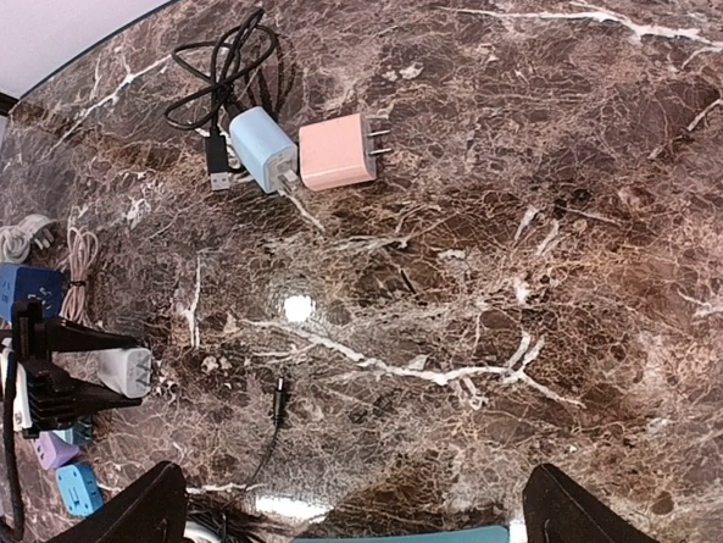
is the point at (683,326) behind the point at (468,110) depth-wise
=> no
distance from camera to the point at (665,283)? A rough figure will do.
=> 203 millimetres
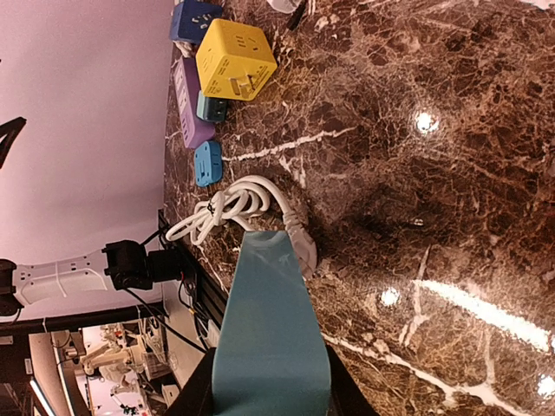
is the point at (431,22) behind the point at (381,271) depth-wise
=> no
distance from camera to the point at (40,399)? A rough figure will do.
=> 1686 millimetres
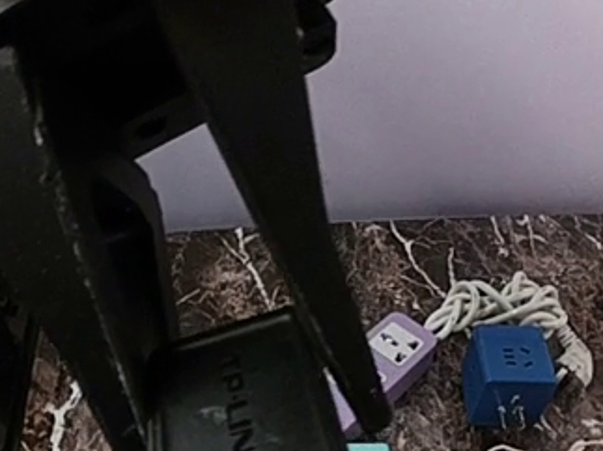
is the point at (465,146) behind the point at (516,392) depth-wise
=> yes
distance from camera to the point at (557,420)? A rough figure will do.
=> 484 millimetres
